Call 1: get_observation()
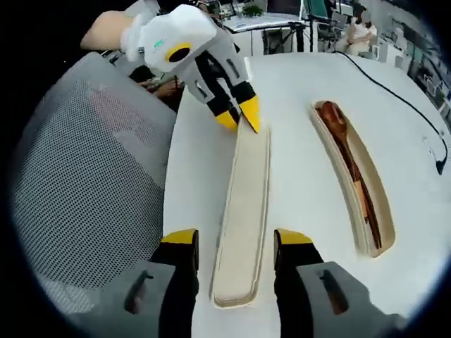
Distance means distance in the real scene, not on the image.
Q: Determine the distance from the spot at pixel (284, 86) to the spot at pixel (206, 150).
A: 21.4 cm
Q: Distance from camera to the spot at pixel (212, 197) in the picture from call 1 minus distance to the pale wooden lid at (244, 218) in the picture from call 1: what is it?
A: 5.0 cm
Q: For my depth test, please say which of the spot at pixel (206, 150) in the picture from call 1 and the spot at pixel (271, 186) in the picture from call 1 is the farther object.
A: the spot at pixel (206, 150) in the picture from call 1
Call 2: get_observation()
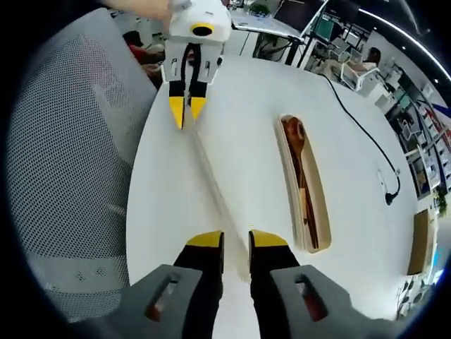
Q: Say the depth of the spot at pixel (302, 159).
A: 24.1 cm
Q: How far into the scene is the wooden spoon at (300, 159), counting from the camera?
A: 22.8 cm
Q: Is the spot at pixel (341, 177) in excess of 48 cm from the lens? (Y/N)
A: N
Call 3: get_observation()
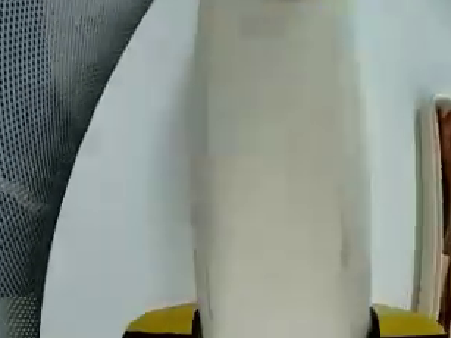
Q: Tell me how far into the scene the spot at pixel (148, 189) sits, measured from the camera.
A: 18.2 cm
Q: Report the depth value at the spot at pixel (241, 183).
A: 9.3 cm
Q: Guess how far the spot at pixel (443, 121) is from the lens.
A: 21.3 cm
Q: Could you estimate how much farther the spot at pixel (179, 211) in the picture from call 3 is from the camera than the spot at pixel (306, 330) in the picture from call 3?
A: 9.6 cm
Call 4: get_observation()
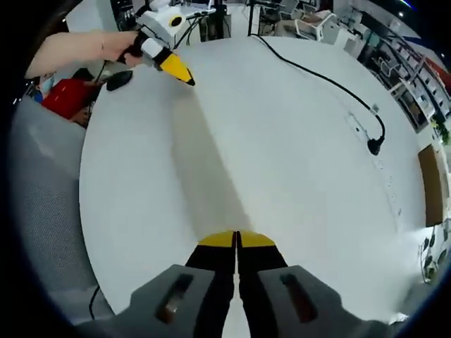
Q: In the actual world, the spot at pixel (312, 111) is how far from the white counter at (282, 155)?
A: 12.4 cm
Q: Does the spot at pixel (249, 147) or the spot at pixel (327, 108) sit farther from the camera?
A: the spot at pixel (327, 108)
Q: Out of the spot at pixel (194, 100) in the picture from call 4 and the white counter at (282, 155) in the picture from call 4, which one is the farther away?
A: the spot at pixel (194, 100) in the picture from call 4
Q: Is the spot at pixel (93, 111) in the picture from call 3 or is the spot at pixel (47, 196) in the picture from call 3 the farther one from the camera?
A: the spot at pixel (93, 111) in the picture from call 3
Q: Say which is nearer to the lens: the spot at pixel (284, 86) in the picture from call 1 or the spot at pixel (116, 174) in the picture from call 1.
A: the spot at pixel (116, 174) in the picture from call 1
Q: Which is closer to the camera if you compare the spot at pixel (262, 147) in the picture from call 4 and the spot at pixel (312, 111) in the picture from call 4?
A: the spot at pixel (262, 147) in the picture from call 4
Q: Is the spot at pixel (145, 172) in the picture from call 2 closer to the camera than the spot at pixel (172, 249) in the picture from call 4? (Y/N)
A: N
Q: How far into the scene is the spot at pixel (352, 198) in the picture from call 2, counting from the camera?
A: 23.1 cm
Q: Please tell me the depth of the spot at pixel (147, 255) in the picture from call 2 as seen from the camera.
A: 14.6 cm
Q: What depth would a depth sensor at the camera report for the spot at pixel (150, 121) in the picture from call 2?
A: 24.4 cm
